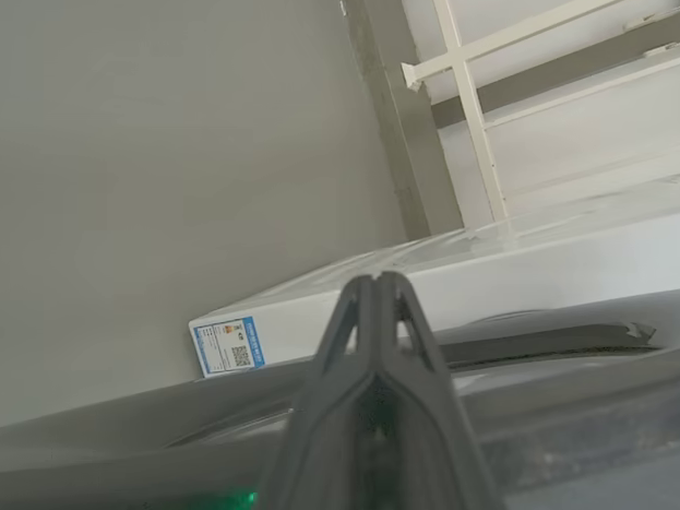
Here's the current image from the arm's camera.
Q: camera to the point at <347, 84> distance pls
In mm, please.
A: 1207 mm.
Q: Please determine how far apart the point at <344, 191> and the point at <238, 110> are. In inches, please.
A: 11.9 in.
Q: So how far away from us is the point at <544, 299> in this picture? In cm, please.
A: 45.1 cm.
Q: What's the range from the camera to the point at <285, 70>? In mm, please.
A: 1000 mm.
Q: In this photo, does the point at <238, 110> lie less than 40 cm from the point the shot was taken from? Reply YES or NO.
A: NO.
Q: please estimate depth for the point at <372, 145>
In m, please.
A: 1.252 m.
